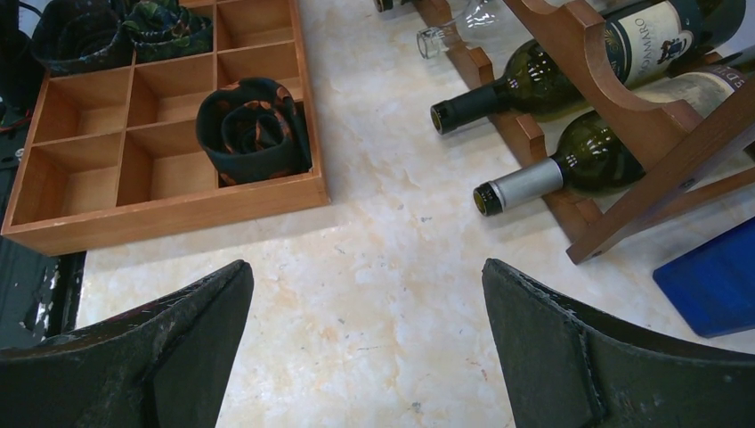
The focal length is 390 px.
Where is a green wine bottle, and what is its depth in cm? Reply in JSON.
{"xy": [661, 31], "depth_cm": 33.5}
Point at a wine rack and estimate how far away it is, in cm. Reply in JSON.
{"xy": [680, 143], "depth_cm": 20.2}
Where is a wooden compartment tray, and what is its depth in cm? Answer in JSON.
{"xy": [118, 185], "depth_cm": 32.3}
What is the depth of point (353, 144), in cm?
39.2
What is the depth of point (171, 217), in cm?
32.7
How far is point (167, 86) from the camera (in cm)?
40.9
